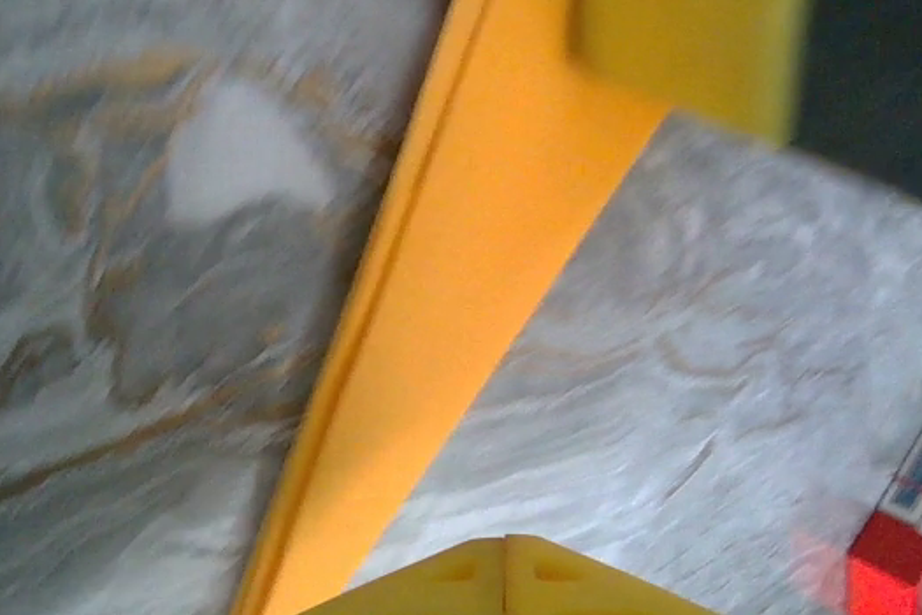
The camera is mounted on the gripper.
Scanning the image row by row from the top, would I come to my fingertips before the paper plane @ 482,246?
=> No.
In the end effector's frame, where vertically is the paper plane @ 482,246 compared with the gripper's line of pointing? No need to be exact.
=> Estimate: 3 centimeters up.
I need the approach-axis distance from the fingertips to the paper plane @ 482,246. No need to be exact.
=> 4 centimeters in the pointing direction.
